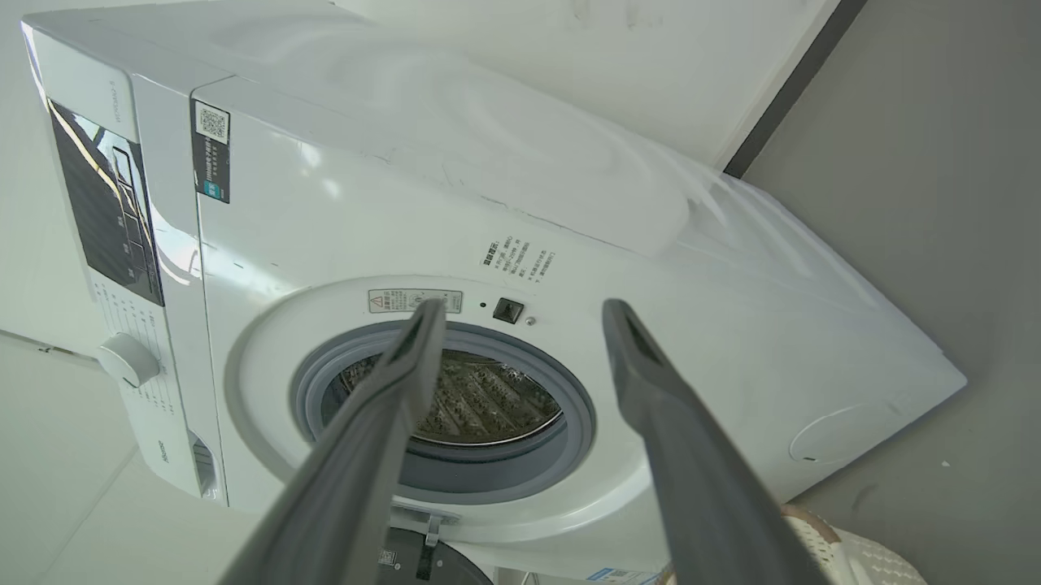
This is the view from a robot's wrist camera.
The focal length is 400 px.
**Please work out how wide the control knob is. Measure in cm.**
I'd put it at 6 centimeters.

